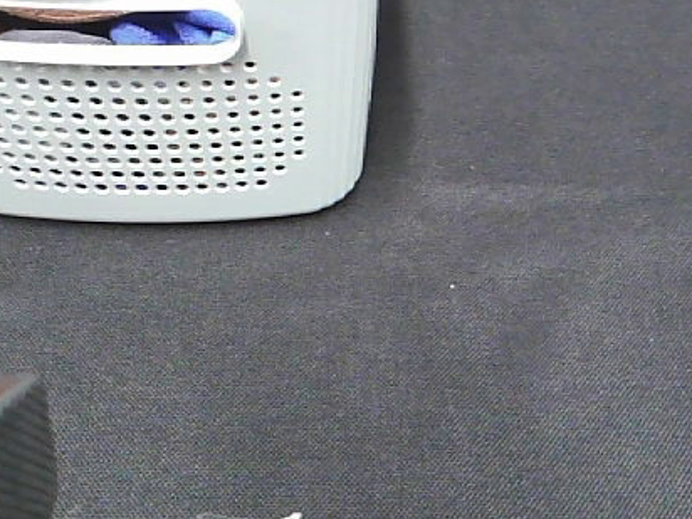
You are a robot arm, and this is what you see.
[request] For the slowest grab of the grey perforated basket at (148, 126), should the gripper parked at the left or right edge of the picture be used?
[reply] right
[request] If a printed copy of the photo were rotated by 180 degrees once, where would the grey perforated basket at (148, 126) be, right or left?
[reply] right
